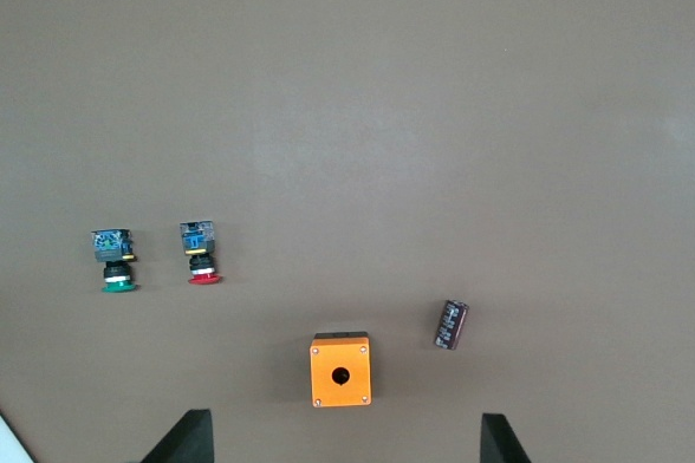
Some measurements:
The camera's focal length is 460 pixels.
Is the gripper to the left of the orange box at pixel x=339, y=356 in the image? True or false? false
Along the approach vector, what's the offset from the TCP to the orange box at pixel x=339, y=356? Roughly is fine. 15 in
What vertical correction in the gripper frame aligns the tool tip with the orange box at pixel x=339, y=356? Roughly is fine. 4 in down
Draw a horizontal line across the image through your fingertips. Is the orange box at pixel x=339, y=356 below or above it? above
